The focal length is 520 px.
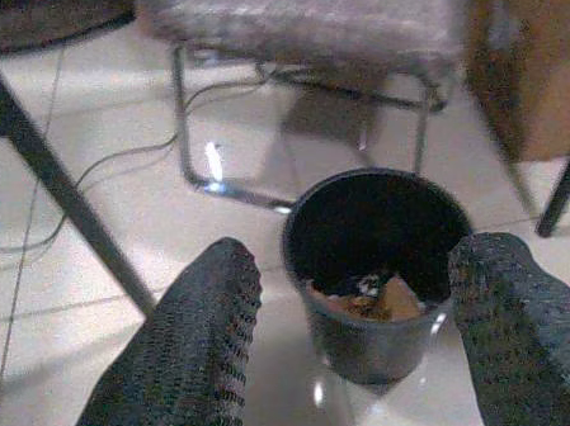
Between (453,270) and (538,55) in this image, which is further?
(538,55)

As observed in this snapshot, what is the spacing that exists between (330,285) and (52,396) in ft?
1.560

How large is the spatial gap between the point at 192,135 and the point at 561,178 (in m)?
0.739

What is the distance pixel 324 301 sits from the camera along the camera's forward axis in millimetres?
810

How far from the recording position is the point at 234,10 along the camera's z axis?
0.704m

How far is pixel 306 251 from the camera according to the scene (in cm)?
75.5

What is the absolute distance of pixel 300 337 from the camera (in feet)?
2.789

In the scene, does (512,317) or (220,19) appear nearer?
(512,317)

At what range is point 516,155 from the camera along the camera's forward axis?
1011mm

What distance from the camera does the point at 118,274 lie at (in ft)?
2.412

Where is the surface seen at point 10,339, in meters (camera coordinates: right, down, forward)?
(-0.466, 0.215, 0.903)

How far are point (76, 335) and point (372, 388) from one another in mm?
501

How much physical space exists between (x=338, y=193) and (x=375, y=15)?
23.8 cm

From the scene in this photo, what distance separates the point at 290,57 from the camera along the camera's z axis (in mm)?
702

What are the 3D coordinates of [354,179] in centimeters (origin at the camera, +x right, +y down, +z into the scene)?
(9.8, -4.7, 72.2)

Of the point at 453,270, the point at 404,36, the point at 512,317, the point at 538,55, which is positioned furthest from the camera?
the point at 538,55

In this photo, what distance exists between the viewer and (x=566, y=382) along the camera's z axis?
2.41 inches

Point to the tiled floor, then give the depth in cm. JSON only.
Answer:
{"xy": [15, 312], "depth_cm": 93.2}
